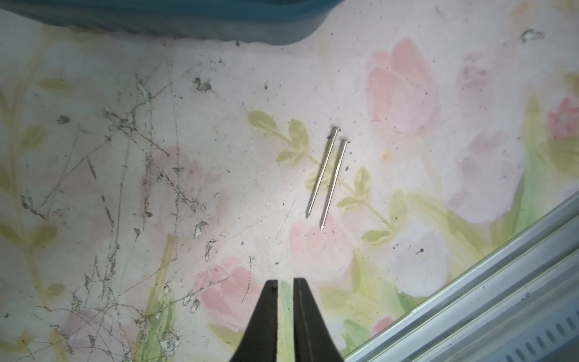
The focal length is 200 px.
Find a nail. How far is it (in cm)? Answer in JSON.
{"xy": [344, 141], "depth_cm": 16.5}
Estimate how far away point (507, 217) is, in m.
0.182
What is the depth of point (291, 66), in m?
0.153
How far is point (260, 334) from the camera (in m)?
0.065
